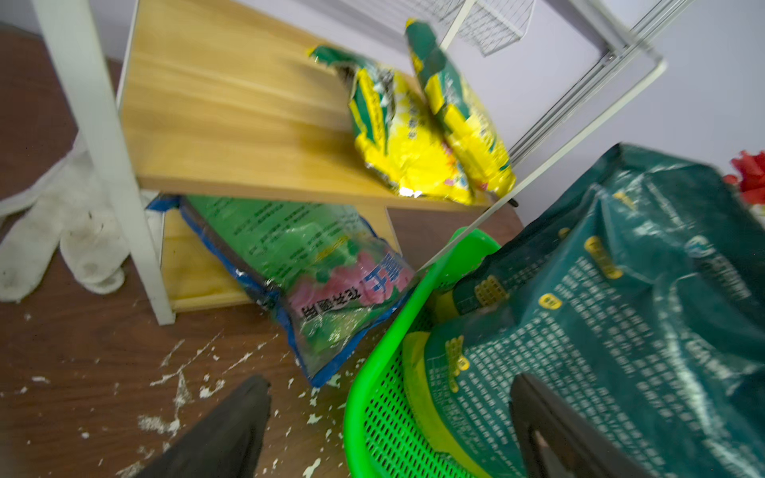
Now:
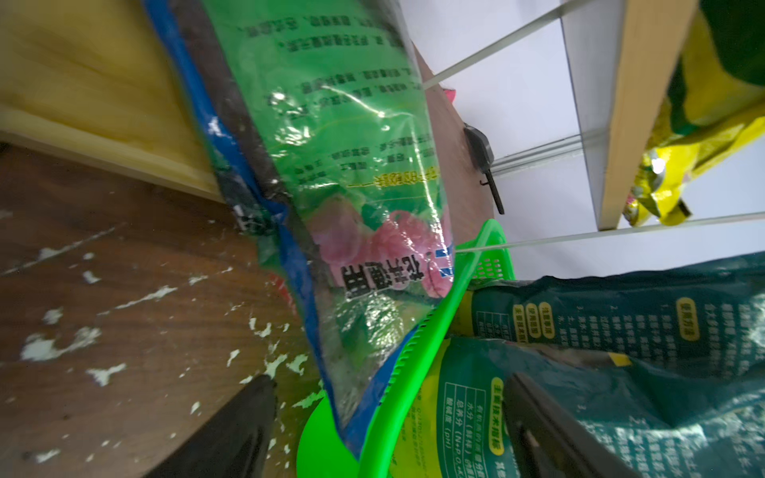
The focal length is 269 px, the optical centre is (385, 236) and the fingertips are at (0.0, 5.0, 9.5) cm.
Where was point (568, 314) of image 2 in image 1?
[507, 277]
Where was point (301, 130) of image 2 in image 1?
[268, 256]
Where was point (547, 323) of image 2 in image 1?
[498, 290]
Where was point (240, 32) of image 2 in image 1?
[232, 235]
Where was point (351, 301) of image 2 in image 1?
[308, 322]
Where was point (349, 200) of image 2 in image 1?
[307, 274]
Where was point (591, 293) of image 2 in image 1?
[512, 254]
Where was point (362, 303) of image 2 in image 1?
[316, 321]
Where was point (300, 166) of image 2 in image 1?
[276, 270]
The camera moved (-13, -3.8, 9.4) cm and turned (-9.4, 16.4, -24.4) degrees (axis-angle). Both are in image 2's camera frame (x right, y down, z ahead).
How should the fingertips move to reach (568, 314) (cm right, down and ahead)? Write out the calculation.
Match in image 1: (507, 277)
Lens distortion: small
Corrected for the turn = (507, 277) rotated by (9.4, -16.4, 24.4) degrees = (407, 259)
Shift in x = 407 - 568 = -161 px
Pixels from centre = 407 - 385 = 22 px
Depth = (focal length * move right - pixels from centre * move ahead) / shift = (269 * (-13) - 22 * 9.4) / (-161) = (-3497 - 206.8) / (-161) = -3703.8 / (-161) = 23.0 cm
Right of the camera ≈ 15.7 cm
Down from the camera ≈ 6.3 cm
Offset = (right, down, depth) - fingertips = (15.7, 6.3, 23.0) - (0.0, 5.0, 9.5) = (15.7, 1.3, 13.5) cm
Is that point where the fingertips would close? no
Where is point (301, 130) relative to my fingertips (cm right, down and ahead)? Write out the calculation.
Match in image 1: (268, 256)
Lens distortion: small
Corrected for the turn = (268, 256) rotated by (9.4, -16.4, 24.4) degrees = (172, 133)
Shift in x = 172 - 301 = -129 px
Pixels from centre = 172 - 385 = -213 px
Depth = (focal length * move right - pixels from centre * move ahead) / shift = (269 * (-13) - (-213) * 9.4) / (-129) = (-3497 - (-2002.2)) / (-129) = -1494.8 / (-129) = 11.6 cm
Right of the camera ≈ -3.6 cm
Down from the camera ≈ -4.3 cm
Offset = (right, down, depth) - fingertips = (-3.6, -4.3, 11.6) - (0.0, 5.0, 9.5) = (-3.6, -9.3, 2.1) cm
Is that point where the fingertips would close? no
